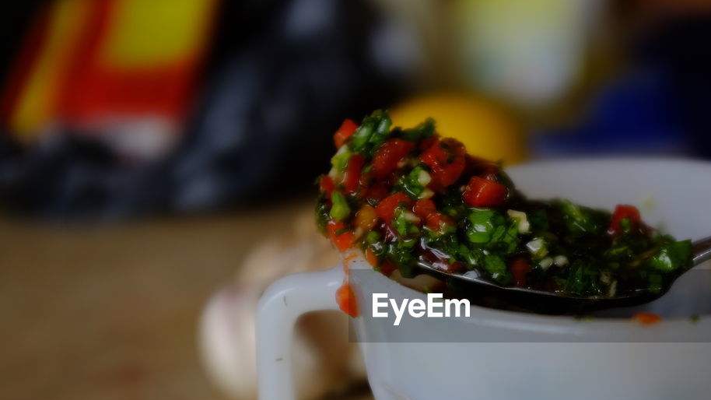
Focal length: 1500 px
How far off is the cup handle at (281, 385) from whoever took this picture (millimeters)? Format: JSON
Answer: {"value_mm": 269}
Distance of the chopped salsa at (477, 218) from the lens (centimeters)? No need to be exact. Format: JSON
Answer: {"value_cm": 26}
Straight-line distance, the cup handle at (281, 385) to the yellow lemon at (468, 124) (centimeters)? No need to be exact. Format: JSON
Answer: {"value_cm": 21}
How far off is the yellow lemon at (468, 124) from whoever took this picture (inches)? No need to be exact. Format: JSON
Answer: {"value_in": 18}
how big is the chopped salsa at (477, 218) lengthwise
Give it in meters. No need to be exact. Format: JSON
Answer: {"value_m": 0.07}
